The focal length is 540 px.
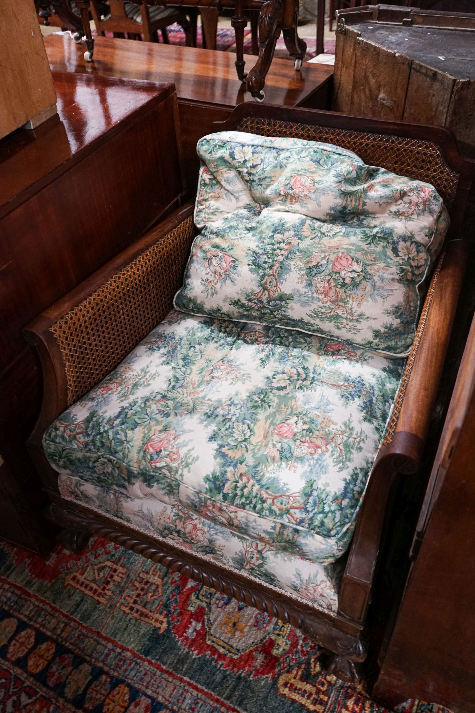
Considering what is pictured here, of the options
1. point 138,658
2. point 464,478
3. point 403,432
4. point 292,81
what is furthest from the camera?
point 292,81

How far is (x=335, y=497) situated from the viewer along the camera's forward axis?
1.02 m

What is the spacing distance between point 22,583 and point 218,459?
0.73 meters

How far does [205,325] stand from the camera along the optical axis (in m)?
1.45

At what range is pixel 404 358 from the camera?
1301mm

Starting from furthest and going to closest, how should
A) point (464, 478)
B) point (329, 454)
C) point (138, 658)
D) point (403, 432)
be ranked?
point (138, 658)
point (329, 454)
point (403, 432)
point (464, 478)

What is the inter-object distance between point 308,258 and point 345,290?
0.38ft

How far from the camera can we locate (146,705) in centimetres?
120

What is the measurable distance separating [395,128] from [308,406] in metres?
0.72

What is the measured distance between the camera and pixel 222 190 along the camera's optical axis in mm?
1460

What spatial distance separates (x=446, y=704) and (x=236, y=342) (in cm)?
90

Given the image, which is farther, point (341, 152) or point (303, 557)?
point (341, 152)

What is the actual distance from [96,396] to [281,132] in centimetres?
85

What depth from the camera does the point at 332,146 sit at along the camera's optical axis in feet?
4.36

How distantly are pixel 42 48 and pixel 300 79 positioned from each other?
89 cm

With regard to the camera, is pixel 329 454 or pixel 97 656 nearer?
pixel 329 454

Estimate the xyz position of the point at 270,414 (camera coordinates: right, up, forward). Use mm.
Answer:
(72, -127, 1188)

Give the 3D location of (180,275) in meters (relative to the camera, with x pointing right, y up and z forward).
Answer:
(-0.17, 0.23, 1.57)

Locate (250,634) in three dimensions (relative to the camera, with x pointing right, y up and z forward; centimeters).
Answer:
(3, -67, 130)

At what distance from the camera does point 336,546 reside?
1.00 meters

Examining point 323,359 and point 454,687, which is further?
point 323,359

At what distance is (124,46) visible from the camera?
2217mm

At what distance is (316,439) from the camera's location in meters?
1.11
